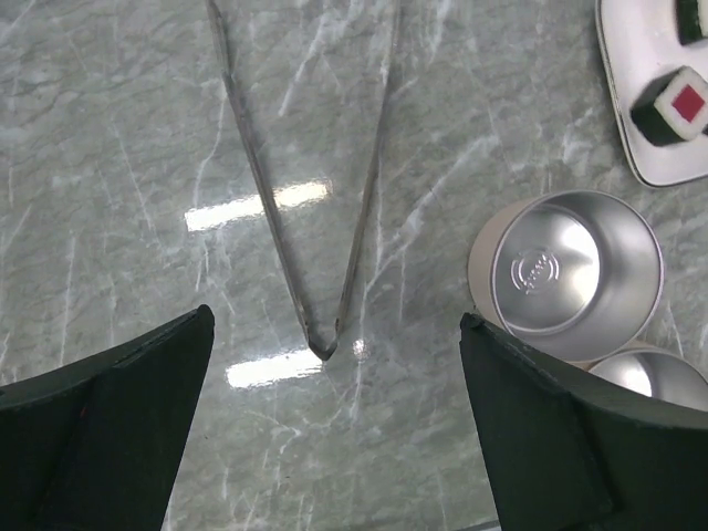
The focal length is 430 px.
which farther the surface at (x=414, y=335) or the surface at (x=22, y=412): surface at (x=414, y=335)
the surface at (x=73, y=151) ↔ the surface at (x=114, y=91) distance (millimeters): 55
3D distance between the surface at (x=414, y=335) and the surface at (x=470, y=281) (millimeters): 62
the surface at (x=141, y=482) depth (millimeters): 100
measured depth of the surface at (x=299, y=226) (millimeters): 337
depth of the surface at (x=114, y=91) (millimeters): 324
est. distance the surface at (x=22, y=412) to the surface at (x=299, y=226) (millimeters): 278
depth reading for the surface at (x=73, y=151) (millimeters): 327
